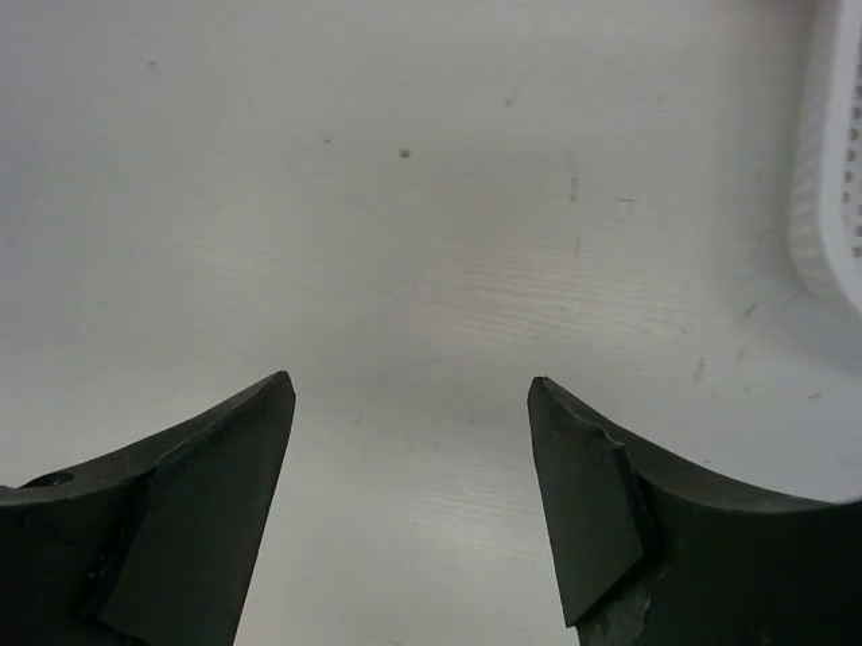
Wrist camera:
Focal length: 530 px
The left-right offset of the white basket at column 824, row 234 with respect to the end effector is 18 centimeters to the right.
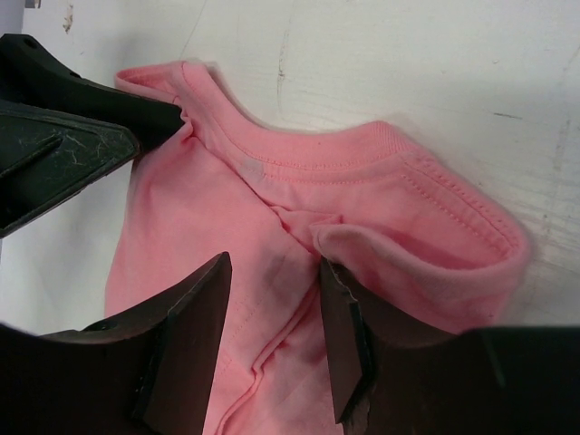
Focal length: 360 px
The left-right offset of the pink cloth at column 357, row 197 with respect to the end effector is 3 centimeters to the right.
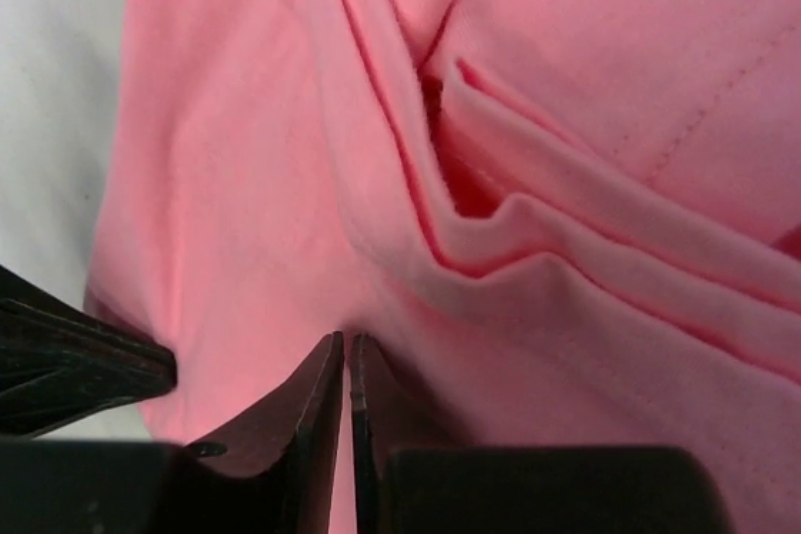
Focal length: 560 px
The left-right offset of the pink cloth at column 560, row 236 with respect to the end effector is 4 centimeters to the right.
